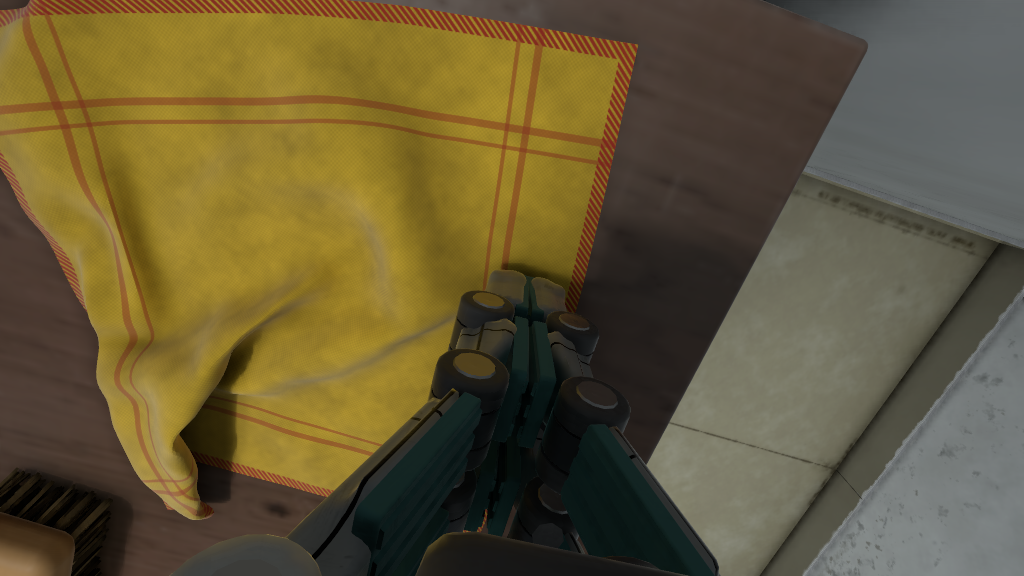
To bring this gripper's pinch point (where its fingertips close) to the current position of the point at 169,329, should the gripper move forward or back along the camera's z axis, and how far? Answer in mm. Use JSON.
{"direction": "forward", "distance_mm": 20}

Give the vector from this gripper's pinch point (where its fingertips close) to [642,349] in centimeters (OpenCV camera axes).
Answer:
(4.9, -0.1, 2.5)

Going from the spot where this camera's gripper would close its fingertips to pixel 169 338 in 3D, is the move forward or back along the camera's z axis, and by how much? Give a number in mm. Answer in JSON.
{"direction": "forward", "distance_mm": 19}

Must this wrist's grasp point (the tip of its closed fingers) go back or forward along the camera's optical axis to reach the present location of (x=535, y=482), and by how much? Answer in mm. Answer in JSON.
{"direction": "back", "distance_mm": 40}

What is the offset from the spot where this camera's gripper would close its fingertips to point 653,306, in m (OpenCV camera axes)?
(0.051, -0.017, 0.019)

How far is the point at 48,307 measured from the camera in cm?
17.0

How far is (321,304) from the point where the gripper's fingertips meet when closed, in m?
0.071

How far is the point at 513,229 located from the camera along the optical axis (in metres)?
0.156

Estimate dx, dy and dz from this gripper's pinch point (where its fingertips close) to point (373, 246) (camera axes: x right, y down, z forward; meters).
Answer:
(-0.045, -0.037, 0.007)

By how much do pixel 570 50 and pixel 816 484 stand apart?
1470mm

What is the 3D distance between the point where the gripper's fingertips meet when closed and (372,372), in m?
0.059

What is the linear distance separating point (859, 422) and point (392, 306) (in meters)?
1.389

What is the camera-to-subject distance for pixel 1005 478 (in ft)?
2.872

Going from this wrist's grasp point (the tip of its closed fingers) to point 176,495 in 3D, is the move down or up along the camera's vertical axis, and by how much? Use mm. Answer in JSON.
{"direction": "down", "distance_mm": 53}

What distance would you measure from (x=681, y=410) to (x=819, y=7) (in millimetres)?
1116

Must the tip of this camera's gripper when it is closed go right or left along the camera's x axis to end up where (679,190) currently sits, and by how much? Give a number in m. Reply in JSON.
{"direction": "right", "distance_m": 0.055}

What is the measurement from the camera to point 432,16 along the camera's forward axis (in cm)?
13.4

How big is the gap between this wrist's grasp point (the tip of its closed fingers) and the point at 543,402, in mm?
48

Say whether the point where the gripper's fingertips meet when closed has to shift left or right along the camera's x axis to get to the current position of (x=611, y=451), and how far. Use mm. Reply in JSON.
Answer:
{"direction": "right", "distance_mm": 18}

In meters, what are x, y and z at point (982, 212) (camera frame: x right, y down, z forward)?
(0.626, -0.100, 0.626)
